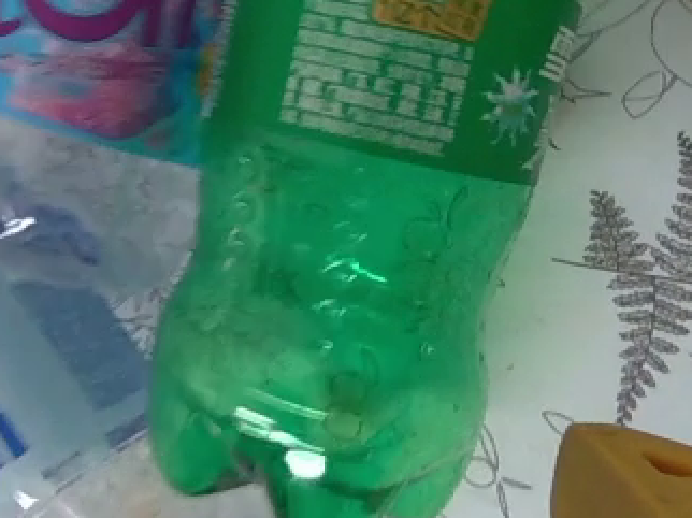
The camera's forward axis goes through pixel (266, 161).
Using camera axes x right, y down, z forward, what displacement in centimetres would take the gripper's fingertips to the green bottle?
(2.0, -5.7, 3.1)
